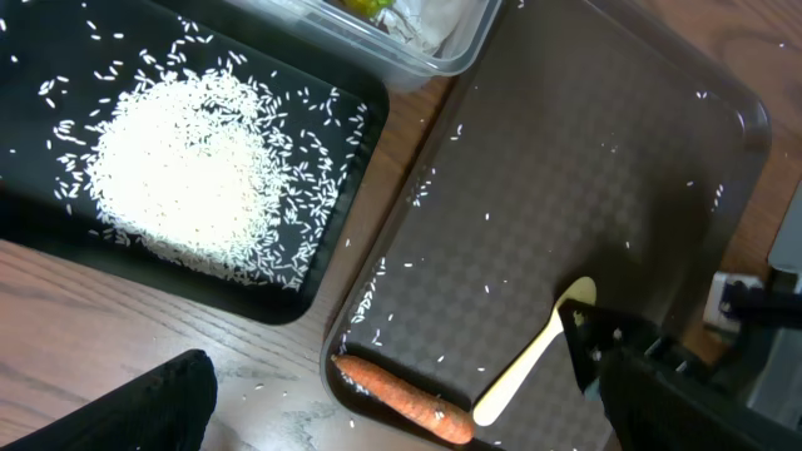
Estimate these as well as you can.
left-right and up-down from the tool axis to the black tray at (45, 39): Left by 24.1 cm, then up by 6.6 cm
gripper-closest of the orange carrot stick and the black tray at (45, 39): The orange carrot stick
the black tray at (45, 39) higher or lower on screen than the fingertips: Higher
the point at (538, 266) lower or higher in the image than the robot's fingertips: Higher
